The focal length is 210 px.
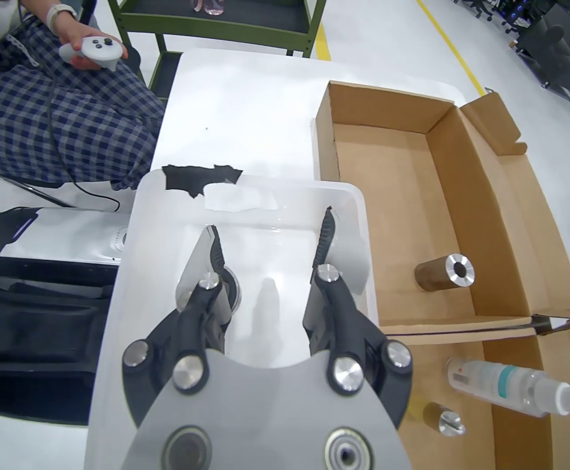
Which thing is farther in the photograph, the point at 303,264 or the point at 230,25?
the point at 230,25

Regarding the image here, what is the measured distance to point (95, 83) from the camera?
403mm

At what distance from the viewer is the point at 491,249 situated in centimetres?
25.3

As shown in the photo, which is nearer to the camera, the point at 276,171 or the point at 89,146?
the point at 276,171

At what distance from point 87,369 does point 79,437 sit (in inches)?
5.46

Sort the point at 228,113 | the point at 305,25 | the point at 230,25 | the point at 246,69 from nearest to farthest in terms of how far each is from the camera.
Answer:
the point at 228,113
the point at 246,69
the point at 230,25
the point at 305,25

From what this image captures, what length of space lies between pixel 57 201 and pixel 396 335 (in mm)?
807

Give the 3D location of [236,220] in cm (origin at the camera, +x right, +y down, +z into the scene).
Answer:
(-4.9, -1.0, 26.8)

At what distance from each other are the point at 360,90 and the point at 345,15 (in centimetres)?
225.8

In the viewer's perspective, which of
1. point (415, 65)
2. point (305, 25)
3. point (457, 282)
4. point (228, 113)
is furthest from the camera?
point (415, 65)

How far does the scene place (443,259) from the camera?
23.9 centimetres

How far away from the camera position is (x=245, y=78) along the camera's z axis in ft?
1.220

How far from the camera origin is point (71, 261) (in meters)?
0.443

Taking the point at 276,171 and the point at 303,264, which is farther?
the point at 276,171

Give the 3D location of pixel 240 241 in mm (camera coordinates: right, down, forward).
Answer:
(-45, 17, 269)

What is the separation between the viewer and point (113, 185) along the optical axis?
1.448ft

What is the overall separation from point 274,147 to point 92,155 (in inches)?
12.83

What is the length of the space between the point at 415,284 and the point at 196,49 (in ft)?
1.776

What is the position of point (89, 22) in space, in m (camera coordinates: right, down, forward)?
(-0.504, -0.566, 0.513)

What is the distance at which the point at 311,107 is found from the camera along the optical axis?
364mm

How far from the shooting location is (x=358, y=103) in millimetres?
316

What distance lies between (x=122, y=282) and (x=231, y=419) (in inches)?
5.55

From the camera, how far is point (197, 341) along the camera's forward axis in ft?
0.216
